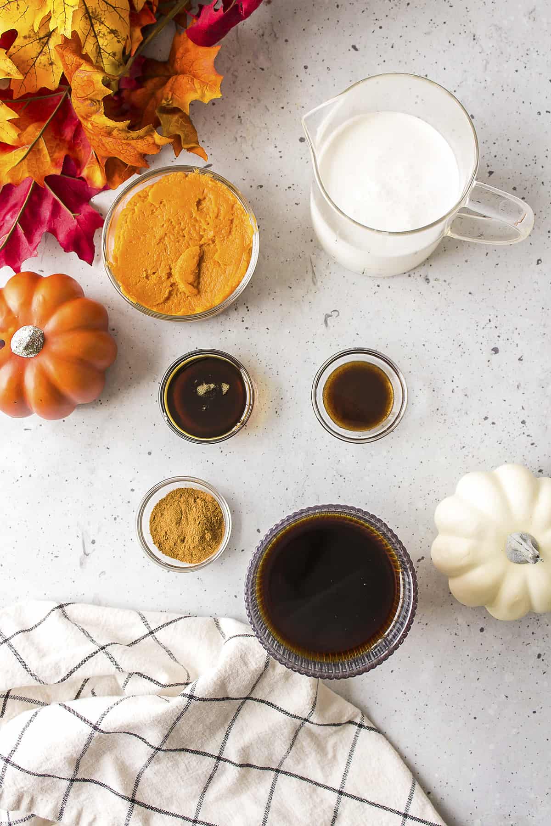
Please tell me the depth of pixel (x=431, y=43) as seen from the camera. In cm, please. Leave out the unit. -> 68.8
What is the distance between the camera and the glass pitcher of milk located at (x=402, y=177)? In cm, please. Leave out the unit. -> 61.4
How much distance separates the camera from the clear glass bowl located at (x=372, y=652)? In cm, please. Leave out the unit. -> 62.4
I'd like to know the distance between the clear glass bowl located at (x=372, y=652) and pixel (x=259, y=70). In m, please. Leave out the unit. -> 0.411
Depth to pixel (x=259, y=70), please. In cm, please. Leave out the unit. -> 69.7
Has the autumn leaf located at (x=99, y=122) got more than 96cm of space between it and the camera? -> Nope
